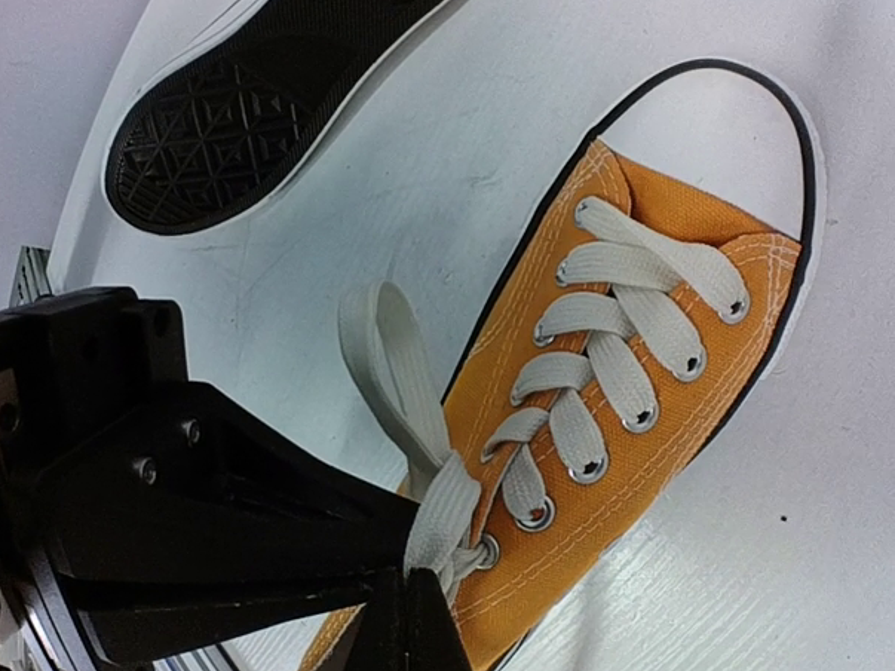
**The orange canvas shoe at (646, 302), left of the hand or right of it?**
Right.

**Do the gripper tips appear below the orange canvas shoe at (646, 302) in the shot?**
Yes.

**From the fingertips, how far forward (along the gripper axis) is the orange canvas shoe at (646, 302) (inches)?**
1.6 inches.

